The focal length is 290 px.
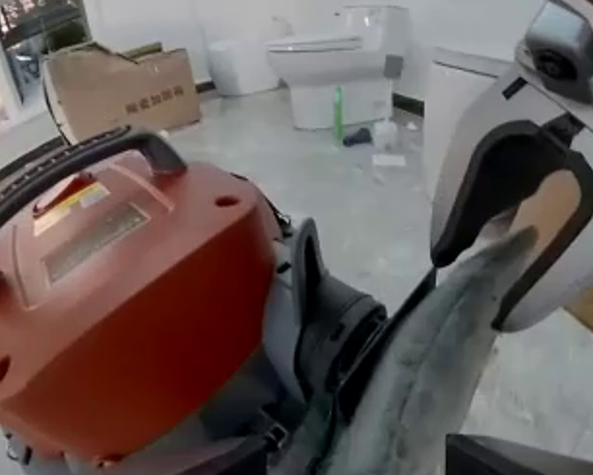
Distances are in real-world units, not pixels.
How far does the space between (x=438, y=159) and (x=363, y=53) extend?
0.876 metres

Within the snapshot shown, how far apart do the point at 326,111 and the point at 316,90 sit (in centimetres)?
11.9

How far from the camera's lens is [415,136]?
1.386 meters

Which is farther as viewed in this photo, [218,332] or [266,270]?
[266,270]

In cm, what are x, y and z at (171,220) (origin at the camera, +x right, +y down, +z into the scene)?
(-5.9, -0.9, 14.1)

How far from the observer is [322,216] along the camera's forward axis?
90.7cm

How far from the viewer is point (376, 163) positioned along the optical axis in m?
1.169

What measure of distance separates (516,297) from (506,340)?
21.12 inches

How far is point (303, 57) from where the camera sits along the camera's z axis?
1270mm

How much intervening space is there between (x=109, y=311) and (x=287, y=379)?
0.297 feet

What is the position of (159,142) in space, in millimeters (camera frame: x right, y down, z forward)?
(-84, -60, 180)

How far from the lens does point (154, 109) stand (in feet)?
5.673

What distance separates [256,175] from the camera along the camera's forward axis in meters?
1.179

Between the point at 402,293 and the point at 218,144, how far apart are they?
1263mm

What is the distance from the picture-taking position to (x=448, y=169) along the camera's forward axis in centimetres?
14.3

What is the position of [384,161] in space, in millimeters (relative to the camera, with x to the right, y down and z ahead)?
(353, -322, 1181)

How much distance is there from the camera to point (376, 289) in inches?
25.58

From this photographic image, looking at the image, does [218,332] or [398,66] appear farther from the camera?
[398,66]

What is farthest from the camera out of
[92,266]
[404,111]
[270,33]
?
[270,33]

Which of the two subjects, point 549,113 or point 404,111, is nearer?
point 549,113

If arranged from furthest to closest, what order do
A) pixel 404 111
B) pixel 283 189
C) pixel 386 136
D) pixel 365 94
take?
pixel 404 111 → pixel 365 94 → pixel 386 136 → pixel 283 189

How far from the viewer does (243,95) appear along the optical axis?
2.403 meters

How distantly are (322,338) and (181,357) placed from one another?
0.204 ft
